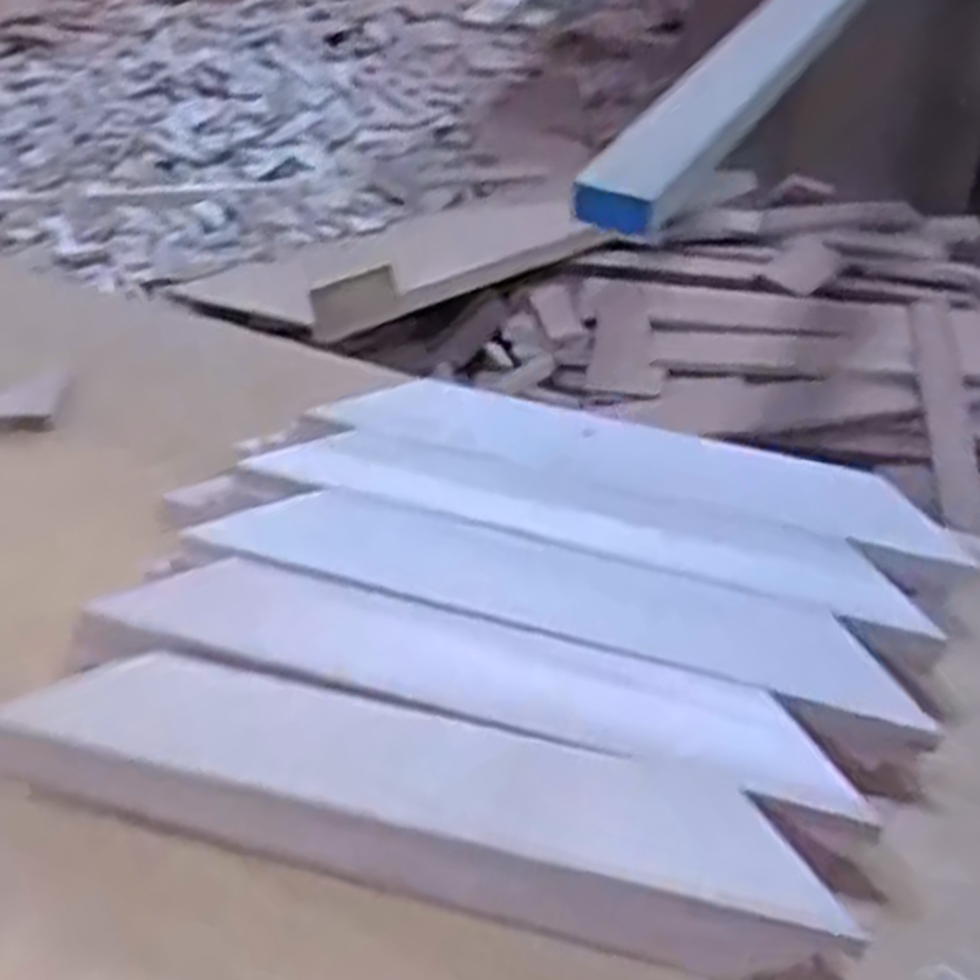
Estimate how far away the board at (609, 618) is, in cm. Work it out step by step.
Opposite edges: (261, 504), (933, 742)
Physical span ≈ 36.9 cm
Span in pixels = √((933 − 261)² + (742 − 504)²) = 713 px
Focal length ≈ 1220 px
Distance = focal length × physical span / span in pixels = 1220 × 36.9 / 713 = 63.1 cm
